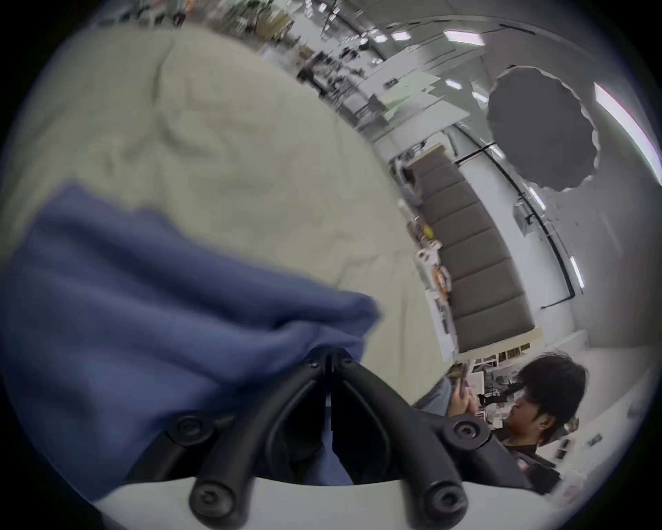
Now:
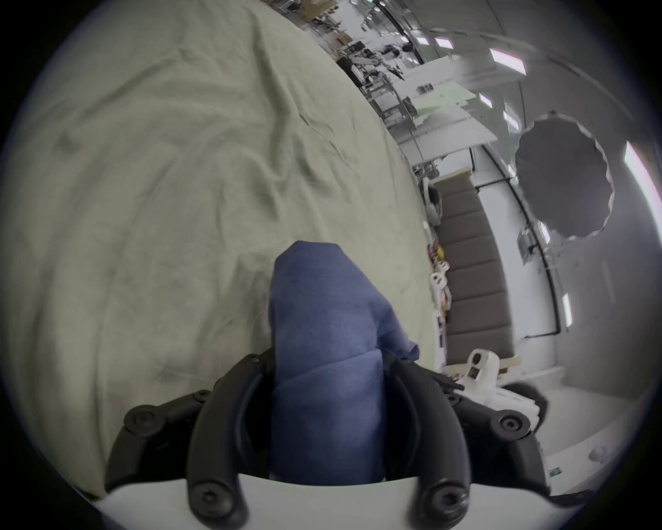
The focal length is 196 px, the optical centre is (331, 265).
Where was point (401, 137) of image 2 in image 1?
[375, 134]
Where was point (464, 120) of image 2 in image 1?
[434, 104]
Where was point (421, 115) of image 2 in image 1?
[391, 109]
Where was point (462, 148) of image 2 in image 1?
[436, 131]
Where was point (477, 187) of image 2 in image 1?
[457, 163]
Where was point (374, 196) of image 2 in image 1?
[297, 160]
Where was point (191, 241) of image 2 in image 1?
out of view
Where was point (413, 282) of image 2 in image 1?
[381, 258]
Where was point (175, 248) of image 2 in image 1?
out of view
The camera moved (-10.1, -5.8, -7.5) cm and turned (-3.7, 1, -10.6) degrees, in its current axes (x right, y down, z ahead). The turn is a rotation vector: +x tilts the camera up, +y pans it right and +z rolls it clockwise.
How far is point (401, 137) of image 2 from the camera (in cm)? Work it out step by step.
Same point in image 1: (375, 134)
Lens distortion: too large to triangulate
Depth by eye: about 307.6 cm
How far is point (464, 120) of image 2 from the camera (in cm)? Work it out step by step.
Same point in image 1: (434, 104)
Lens distortion: too large to triangulate
Depth by eye: about 219.8 cm
